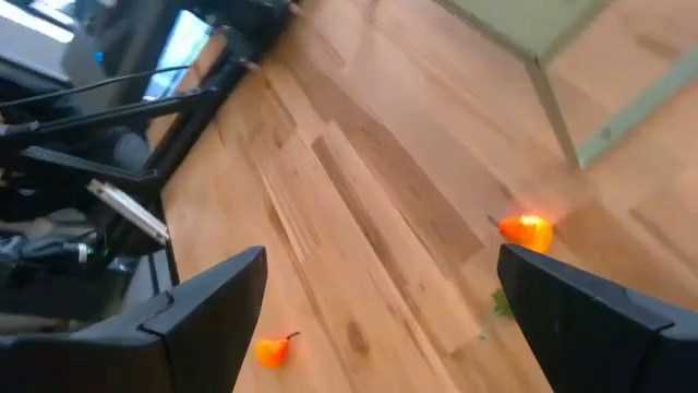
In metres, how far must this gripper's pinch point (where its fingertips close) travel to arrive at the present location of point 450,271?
0.205

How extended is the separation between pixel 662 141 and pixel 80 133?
67.8 centimetres

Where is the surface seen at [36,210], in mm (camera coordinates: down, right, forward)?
(52, -1173, 1281)

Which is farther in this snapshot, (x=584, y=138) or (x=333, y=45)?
(x=333, y=45)

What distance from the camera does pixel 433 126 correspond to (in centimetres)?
33.8

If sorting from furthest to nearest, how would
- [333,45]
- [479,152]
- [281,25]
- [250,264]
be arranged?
[281,25]
[333,45]
[479,152]
[250,264]

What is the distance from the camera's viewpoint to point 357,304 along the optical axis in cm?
34.4

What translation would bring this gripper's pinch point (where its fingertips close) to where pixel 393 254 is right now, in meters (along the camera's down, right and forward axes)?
(0.037, 0.025, 0.224)

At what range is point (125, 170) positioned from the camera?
2.005ft

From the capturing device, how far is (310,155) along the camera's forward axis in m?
0.432

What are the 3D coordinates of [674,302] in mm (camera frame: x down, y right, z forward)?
(64, 192, 211)

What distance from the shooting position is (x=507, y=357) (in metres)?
0.257

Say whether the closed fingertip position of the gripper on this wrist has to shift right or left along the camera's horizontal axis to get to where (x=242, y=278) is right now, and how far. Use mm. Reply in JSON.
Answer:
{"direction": "left", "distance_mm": 38}

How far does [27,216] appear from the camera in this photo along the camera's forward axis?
1274 mm

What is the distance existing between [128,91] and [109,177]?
0.235 metres

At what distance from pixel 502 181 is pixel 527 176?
19mm

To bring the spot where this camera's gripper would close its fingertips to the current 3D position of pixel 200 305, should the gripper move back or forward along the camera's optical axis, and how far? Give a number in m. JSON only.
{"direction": "back", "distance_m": 0.042}

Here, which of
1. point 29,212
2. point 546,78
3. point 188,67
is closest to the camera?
point 546,78

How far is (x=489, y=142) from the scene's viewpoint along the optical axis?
30.1 cm

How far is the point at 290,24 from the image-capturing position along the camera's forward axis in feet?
1.712

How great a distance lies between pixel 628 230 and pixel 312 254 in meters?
0.284

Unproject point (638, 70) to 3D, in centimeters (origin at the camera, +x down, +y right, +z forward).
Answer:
(-8.9, 20.1, 24.8)

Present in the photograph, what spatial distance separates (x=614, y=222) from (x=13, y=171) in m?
0.730

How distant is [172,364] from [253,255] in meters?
0.037

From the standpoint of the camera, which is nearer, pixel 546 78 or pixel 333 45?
pixel 546 78

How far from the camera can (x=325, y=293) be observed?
37.1 cm

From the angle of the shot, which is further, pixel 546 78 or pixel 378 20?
pixel 378 20
